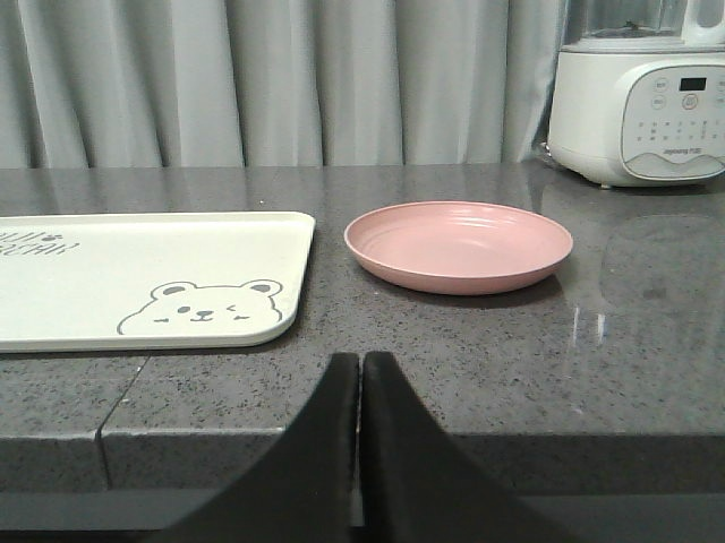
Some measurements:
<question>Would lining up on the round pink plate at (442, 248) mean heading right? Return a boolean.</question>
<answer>true</answer>
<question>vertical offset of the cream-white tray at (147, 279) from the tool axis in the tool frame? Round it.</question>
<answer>down: 0.12 m</answer>
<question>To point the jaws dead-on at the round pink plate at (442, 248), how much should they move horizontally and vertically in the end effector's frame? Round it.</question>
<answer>right: 0.08 m, then down: 0.11 m</answer>
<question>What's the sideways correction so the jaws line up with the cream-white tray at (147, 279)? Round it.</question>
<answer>left: 0.18 m</answer>
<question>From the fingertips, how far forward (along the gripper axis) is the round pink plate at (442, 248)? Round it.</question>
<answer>0.39 m</answer>
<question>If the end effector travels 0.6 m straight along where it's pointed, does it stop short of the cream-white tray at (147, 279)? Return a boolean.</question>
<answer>false</answer>
